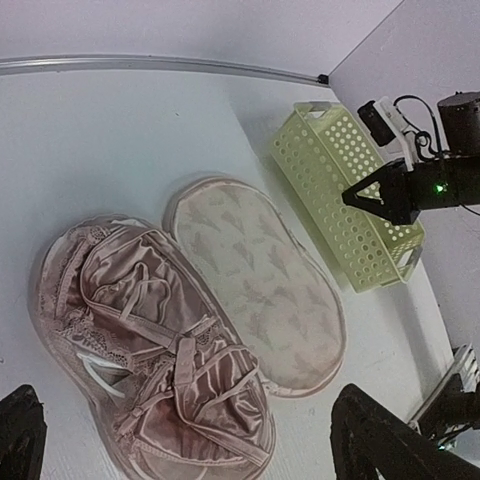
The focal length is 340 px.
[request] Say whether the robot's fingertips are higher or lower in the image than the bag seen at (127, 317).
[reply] Lower
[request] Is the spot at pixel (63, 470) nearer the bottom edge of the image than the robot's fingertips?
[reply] Yes
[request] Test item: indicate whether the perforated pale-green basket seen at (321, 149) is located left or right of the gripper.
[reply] Right
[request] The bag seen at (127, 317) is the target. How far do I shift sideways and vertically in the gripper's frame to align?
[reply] Left: 56 millimetres, down: 107 millimetres
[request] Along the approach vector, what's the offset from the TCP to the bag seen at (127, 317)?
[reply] 175 millimetres
